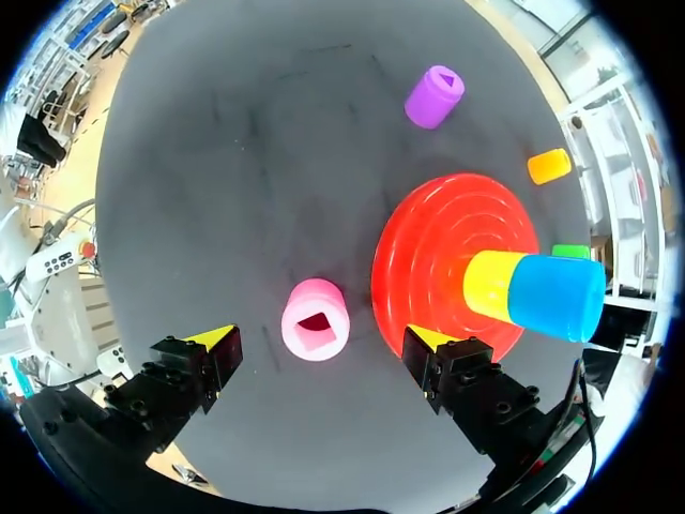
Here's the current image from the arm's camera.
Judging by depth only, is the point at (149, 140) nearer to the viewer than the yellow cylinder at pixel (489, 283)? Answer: no
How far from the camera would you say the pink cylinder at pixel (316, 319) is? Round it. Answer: 12 cm
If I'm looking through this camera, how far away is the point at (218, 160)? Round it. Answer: 16 cm
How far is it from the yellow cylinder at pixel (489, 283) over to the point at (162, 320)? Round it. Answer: 26 cm
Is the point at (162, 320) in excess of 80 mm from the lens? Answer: yes
